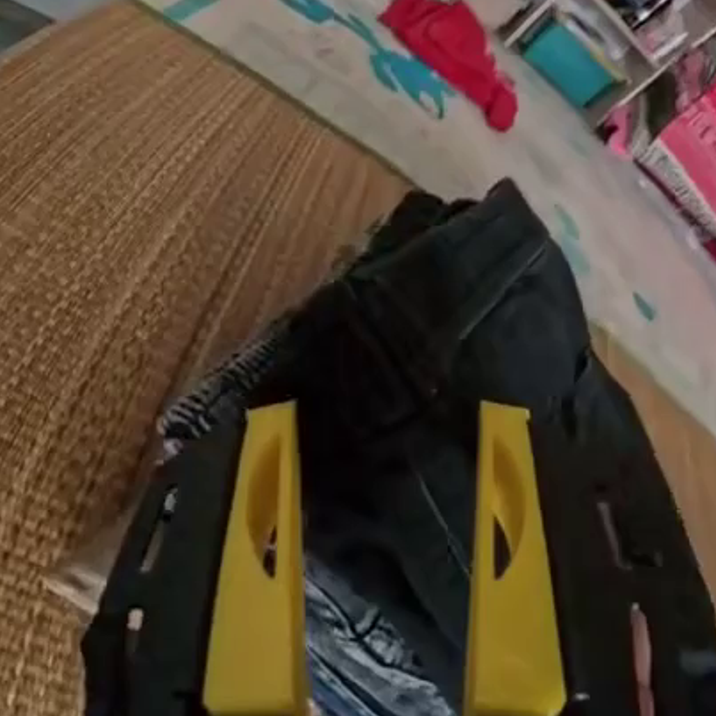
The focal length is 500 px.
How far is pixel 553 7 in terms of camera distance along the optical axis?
173.7 centimetres

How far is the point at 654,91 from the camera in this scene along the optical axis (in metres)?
1.71

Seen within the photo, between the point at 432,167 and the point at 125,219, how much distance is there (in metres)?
0.64

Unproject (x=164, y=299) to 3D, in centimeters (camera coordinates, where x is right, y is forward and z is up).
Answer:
(-21.3, 53.5, 6.7)

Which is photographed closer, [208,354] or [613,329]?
[208,354]

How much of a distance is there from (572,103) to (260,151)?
1810mm

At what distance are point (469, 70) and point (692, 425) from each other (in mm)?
1131

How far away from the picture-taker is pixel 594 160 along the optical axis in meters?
1.66

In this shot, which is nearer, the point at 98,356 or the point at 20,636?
the point at 20,636

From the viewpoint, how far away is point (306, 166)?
76.8 cm

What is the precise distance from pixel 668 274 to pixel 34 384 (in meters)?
1.80

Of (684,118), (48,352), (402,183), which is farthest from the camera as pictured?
(684,118)

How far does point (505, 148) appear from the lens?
1.25m

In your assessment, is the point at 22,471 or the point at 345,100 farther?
the point at 345,100

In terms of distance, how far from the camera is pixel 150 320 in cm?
51.7

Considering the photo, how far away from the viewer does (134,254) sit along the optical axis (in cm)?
53.5

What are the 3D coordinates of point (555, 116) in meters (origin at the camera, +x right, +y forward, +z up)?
(0.716, 1.692, 0.920)

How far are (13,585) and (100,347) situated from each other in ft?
0.78

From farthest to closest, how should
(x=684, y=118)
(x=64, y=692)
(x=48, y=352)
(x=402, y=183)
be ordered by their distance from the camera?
(x=684, y=118), (x=402, y=183), (x=48, y=352), (x=64, y=692)

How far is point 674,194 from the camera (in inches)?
70.62

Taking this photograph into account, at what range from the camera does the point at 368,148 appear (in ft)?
2.91

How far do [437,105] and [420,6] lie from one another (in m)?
0.55

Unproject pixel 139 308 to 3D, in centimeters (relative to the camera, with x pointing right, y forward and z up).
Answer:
(-23.4, 51.4, 5.6)
